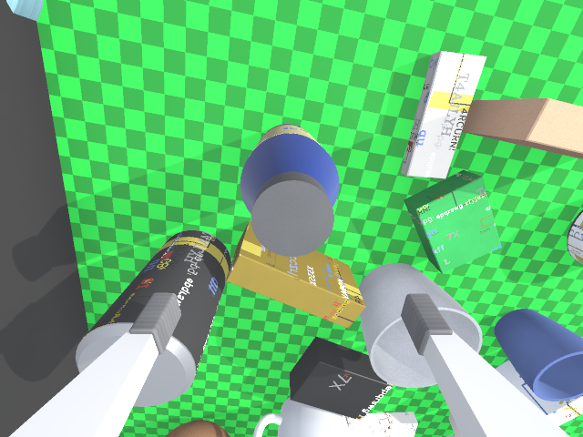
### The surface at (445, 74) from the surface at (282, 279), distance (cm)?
19.1

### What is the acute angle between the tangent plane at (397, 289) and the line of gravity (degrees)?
6

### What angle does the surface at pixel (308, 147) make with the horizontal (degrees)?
66

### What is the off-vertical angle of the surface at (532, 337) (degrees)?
7

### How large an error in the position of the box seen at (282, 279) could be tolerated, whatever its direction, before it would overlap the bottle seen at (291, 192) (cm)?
4.4

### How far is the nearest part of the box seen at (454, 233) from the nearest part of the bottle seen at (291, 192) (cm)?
8.9

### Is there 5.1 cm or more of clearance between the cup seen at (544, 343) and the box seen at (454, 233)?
yes

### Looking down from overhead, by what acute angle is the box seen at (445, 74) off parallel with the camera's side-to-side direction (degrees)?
84

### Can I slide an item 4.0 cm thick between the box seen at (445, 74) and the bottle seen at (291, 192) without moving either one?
yes

